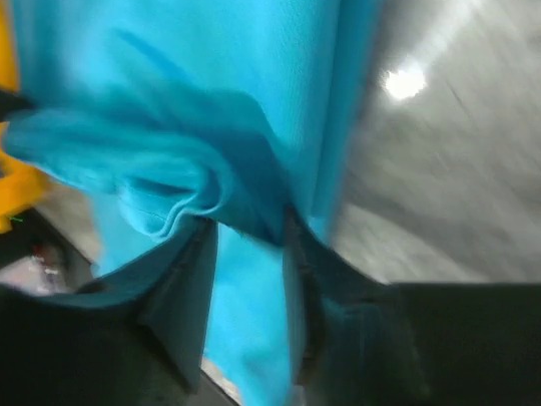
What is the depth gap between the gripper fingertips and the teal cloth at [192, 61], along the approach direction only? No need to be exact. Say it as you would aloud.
Five centimetres
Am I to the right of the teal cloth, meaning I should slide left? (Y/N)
Y
